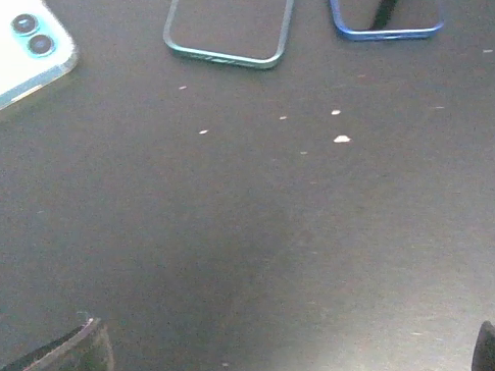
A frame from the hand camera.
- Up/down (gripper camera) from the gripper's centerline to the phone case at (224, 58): up
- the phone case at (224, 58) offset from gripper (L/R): left by 4.3 centimeters
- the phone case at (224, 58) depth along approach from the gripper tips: 18.4 centimeters
